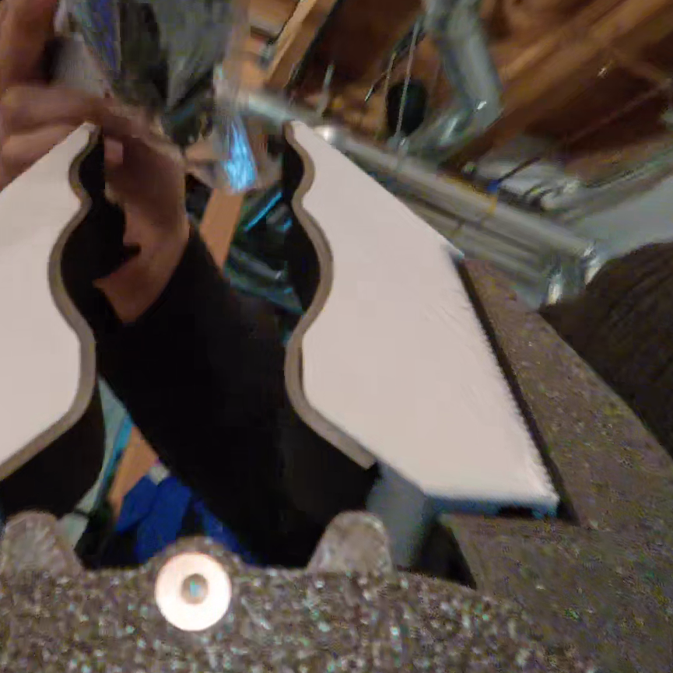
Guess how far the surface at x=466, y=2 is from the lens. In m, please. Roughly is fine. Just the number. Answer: 2.22
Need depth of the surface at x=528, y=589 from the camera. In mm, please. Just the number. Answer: 68
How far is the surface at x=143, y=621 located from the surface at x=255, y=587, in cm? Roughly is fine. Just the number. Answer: 1
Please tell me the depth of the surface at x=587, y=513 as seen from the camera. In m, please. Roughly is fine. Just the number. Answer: 0.07
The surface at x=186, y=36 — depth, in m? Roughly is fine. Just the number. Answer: 0.12
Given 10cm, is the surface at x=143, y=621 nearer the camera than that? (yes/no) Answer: yes
